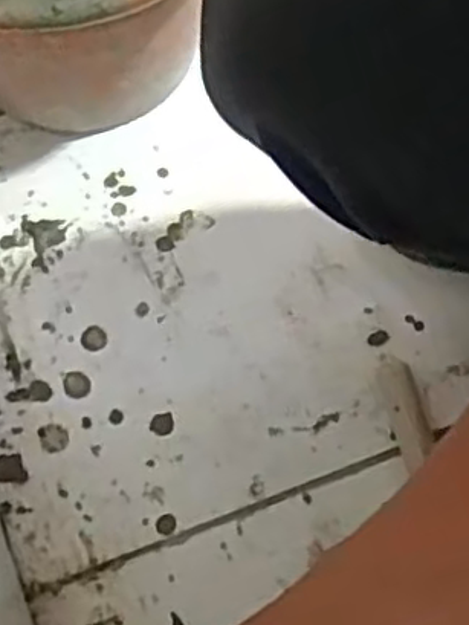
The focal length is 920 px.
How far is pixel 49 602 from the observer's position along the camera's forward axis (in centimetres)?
56.9

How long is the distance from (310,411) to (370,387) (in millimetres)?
42

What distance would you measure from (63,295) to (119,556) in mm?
180

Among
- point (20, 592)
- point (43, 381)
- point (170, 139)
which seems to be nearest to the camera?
point (20, 592)

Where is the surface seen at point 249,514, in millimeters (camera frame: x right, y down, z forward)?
(8, 123, 589)

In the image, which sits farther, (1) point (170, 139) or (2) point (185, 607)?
(1) point (170, 139)

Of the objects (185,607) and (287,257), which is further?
(287,257)

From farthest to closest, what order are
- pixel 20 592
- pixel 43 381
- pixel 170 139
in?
pixel 170 139
pixel 43 381
pixel 20 592

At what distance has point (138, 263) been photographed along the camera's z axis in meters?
0.654

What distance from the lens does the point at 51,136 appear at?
692mm

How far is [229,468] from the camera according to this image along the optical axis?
1.971 ft

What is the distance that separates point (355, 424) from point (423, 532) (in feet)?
0.823

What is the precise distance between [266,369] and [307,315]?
0.048m

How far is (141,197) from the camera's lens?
0.676 metres

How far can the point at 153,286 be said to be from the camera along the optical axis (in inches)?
25.48

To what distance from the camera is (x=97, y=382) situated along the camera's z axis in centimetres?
61.9

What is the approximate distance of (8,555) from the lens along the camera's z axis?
57.5 cm

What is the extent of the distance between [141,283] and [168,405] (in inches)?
3.58

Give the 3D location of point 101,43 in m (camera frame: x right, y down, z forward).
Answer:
(-0.087, -0.176, 0.581)

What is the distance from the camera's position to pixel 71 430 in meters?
0.607

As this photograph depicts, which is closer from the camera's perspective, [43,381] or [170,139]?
[43,381]

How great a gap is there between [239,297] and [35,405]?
157 mm

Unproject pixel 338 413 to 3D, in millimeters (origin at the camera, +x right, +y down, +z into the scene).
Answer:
(66, 64, 615)
